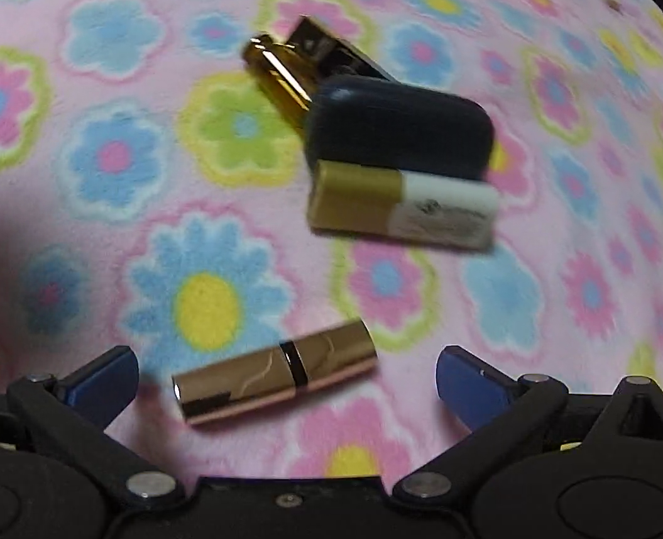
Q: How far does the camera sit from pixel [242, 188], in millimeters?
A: approx. 199 millimeters
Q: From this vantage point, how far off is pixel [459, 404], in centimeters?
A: approx. 12.7 centimeters
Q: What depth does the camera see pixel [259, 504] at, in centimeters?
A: approx. 5.6 centimeters
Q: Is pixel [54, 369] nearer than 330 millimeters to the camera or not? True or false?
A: true
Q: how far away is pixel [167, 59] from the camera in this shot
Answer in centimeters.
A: approx. 21.3 centimeters
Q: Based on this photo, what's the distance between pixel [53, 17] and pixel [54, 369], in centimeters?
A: approx. 19.3 centimeters
